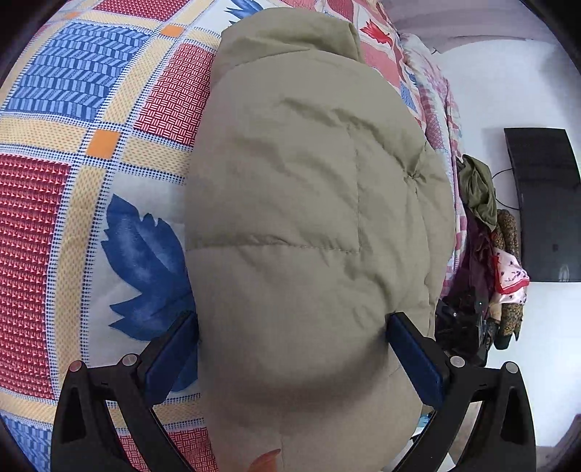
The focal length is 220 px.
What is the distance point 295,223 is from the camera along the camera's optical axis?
0.279ft

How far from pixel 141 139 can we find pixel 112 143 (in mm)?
20

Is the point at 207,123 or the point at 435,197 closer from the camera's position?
the point at 207,123

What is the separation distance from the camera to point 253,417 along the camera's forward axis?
0.092 metres

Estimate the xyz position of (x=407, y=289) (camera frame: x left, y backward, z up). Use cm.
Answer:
(-6.3, -11.1, -2.2)

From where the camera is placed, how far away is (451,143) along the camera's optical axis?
1.911ft

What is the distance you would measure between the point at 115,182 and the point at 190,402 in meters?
0.154

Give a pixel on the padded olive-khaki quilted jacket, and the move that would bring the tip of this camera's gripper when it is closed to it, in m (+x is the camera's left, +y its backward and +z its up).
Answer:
[309,203], offset (-0.007, 0.045, 0.052)

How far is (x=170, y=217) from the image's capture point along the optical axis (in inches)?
4.92

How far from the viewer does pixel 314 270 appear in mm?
87

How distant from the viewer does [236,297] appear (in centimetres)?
8.9

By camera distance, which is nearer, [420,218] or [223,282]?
[223,282]

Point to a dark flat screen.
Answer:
[541,203]

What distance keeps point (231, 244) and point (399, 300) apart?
0.090 meters

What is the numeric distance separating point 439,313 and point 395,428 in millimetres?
179

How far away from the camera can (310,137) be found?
8.4 cm

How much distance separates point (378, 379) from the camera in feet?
0.335

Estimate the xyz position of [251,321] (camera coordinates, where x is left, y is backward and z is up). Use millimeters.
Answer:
(17, -88, -30)

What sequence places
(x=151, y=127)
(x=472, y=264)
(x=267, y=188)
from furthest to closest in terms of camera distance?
1. (x=472, y=264)
2. (x=151, y=127)
3. (x=267, y=188)
